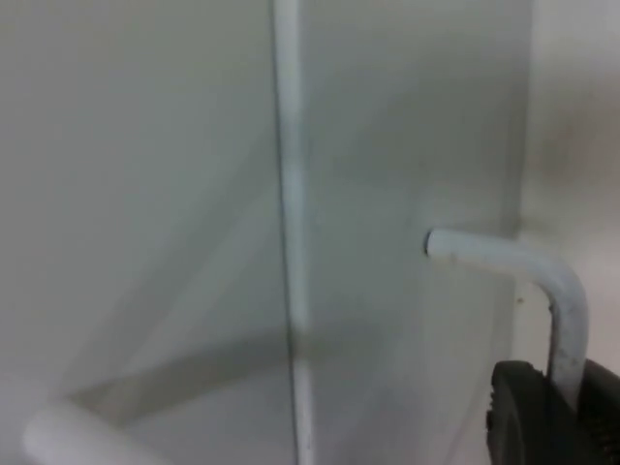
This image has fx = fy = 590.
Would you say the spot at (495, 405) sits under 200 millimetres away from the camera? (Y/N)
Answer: Y
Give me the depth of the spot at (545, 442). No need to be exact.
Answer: 87 millimetres
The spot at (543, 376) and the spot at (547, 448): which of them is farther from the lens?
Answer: The spot at (543, 376)
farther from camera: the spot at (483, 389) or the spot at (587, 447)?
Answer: The spot at (483, 389)
